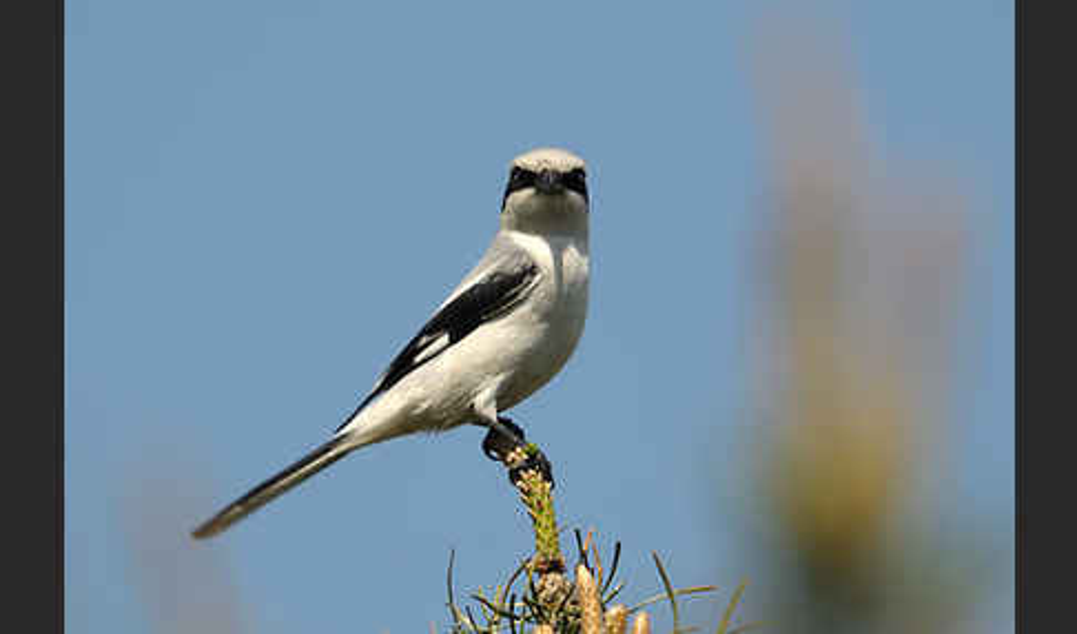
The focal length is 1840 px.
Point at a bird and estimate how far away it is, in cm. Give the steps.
Pixel: (475, 333)
Edge pixels: (204, 537), (586, 165)
Span in pixels = sqrt((586 - 204)**2 + (537 - 165)**2) = 533 px
Physical span ~ 22.5 cm
Depth = focal length * physical span / span in pixels = 1840 * 22.5 / 533 = 77.7 cm
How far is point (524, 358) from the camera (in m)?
0.764
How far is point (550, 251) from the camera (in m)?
0.788
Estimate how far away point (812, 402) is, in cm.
40.6
